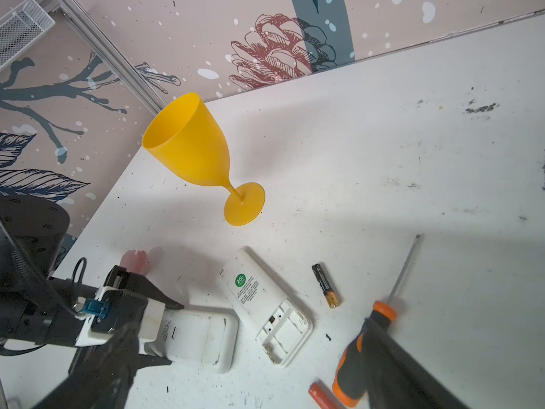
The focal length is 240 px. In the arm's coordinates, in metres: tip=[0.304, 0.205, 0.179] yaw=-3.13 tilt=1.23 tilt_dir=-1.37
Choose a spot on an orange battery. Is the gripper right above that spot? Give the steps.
Orange battery: pixel (324, 397)
Where the gripper would land: (334, 376)
Error right in the picture ~ -0.015 m
Error up in the picture ~ -0.011 m
Picture right, in the arm's axes = (cos(yaw), sin(yaw)) = (cos(-3.13), sin(-3.13)) = (-1.000, -0.012)
Picture up, in the arm's axes = (-sin(yaw), cos(yaw)) = (0.012, -1.000)
Move = error right * picture right + error up * picture up = -0.015 * (-1.000, -0.012) + (-0.011) * (0.012, -1.000) = (0.015, 0.011) m
Target = tip + move = (0.304, 0.205) + (0.015, 0.011) = (0.319, 0.216) m
Length of the move = sqrt(0.015**2 + 0.011**2) = 0.019 m
Lined up (within 0.02 m)? 0.019 < 0.02, so yes
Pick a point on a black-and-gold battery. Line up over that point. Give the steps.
Black-and-gold battery: pixel (326, 286)
Where the gripper would land: (334, 376)
Error right in the picture ~ 0.006 m, ignoring height (the point only appears left of the landing spot because of the viewpoint)
Error up in the picture ~ 0.072 m
Picture right, in the arm's axes = (cos(yaw), sin(yaw)) = (cos(-3.13), sin(-3.13)) = (-1.000, -0.012)
Picture up, in the arm's axes = (-sin(yaw), cos(yaw)) = (0.012, -1.000)
Move = error right * picture right + error up * picture up = 0.006 * (-1.000, -0.012) + 0.072 * (0.012, -1.000) = (-0.005, -0.072) m
Target = tip + move = (0.304, 0.205) + (-0.005, -0.072) = (0.299, 0.133) m
Length of the move = sqrt((-0.005)**2 + (-0.072)**2) = 0.072 m
Lined up to begin with (within 0.02 m)? 0.072 >= 0.02, so no
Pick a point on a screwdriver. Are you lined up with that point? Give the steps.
Screwdriver: pixel (350, 372)
Where the gripper would land: (334, 376)
Error right in the picture ~ 0.013 m
Error up in the picture ~ 0.002 m
Picture right, in the arm's axes = (cos(yaw), sin(yaw)) = (cos(-3.13), sin(-3.13)) = (-1.000, -0.012)
Picture up, in the arm's axes = (-sin(yaw), cos(yaw)) = (0.012, -1.000)
Move = error right * picture right + error up * picture up = 0.013 * (-1.000, -0.012) + 0.002 * (0.012, -1.000) = (-0.013, -0.002) m
Target = tip + move = (0.304, 0.205) + (-0.013, -0.002) = (0.291, 0.203) m
Length of the move = sqrt((-0.013)**2 + (-0.002)**2) = 0.013 m
Lined up (within 0.02 m)? 0.013 < 0.02, so yes
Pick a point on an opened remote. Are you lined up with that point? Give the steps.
Opened remote: pixel (267, 308)
Where the gripper would land: (334, 376)
Error right in the picture ~ -0.057 m
Error up in the picture ~ 0.060 m
Picture right, in the arm's axes = (cos(yaw), sin(yaw)) = (cos(-3.13), sin(-3.13)) = (-1.000, -0.012)
Picture up, in the arm's axes = (-sin(yaw), cos(yaw)) = (0.012, -1.000)
Move = error right * picture right + error up * picture up = -0.057 * (-1.000, -0.012) + 0.060 * (0.012, -1.000) = (0.058, -0.059) m
Target = tip + move = (0.304, 0.205) + (0.058, -0.059) = (0.362, 0.146) m
Length of the move = sqrt(0.058**2 + (-0.059)**2) = 0.083 m
Lined up (within 0.02 m)? 0.083 >= 0.02, so no
